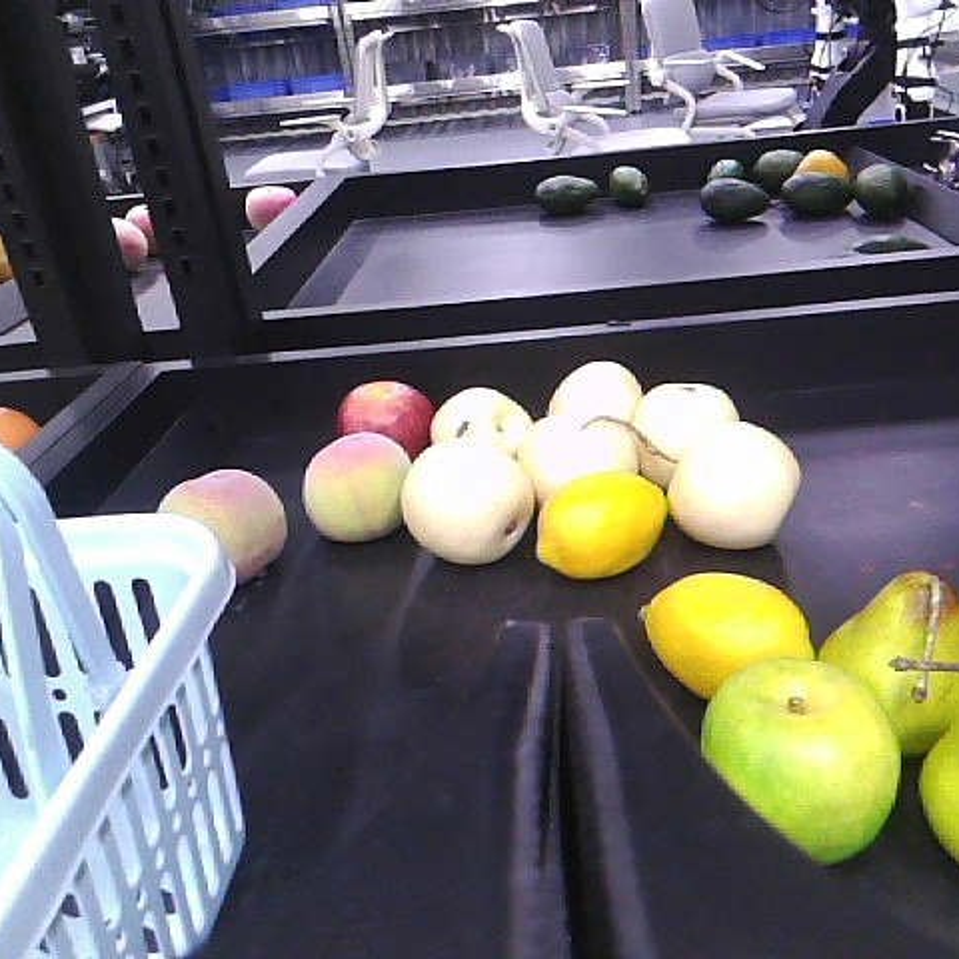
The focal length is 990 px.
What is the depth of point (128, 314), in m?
0.945
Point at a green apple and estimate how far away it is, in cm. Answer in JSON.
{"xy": [798, 734], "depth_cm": 39.2}
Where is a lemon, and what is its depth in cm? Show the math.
Location: (712, 624)
Opposite edges: (655, 653), (791, 601)
Apparent size = sqrt((791 - 655)^2 + (653 - 601)^2) = 146 px
Physical size: about 7.4 cm
Distance = focal length * physical size / apparent size = 990 * 7.4 / 146 = 50.2 cm
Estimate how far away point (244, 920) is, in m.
0.421
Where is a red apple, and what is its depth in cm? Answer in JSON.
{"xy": [388, 408], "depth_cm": 75.2}
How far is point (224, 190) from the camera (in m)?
0.895
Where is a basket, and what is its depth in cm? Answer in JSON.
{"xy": [82, 824], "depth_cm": 27.9}
